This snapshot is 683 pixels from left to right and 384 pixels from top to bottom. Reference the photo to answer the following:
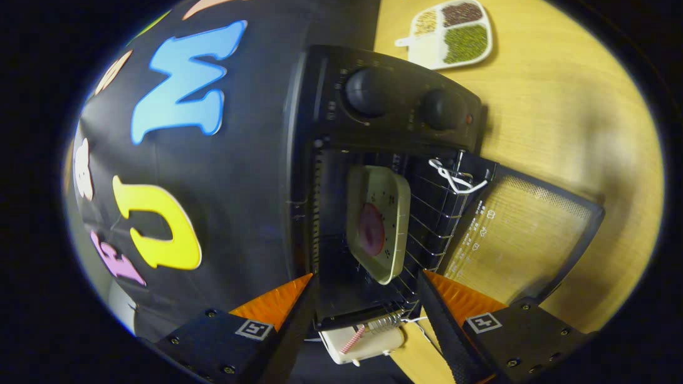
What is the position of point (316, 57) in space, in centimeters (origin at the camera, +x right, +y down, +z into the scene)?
(-1.8, -9.2, 9.5)

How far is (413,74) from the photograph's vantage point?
0.387ft

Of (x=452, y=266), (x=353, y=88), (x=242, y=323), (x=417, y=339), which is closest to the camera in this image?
(x=242, y=323)

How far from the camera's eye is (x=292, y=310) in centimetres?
9.2

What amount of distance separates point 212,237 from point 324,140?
0.461m

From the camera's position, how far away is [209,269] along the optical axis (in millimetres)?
438

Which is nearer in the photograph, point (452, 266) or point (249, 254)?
point (452, 266)

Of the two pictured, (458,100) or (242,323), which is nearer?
(242,323)

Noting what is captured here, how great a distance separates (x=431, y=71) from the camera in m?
0.121

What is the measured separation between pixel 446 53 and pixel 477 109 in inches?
4.76

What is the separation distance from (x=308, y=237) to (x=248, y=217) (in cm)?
34.4

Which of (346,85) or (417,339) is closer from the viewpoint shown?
(346,85)

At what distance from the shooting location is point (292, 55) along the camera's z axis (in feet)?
1.064

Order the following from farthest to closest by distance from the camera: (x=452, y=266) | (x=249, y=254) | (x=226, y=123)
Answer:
(x=249, y=254), (x=226, y=123), (x=452, y=266)

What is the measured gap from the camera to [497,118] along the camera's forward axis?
14.8 cm

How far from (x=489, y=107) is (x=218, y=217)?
542 mm

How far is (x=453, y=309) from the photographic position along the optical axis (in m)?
0.076

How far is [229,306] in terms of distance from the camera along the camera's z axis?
0.506 meters

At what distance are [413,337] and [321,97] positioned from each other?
43.6cm

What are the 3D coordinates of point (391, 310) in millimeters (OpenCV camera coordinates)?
(57, 164, 199)

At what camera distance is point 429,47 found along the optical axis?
200 mm

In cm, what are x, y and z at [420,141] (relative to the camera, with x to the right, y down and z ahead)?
(6.1, -4.5, 14.4)

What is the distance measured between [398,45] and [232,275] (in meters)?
0.730
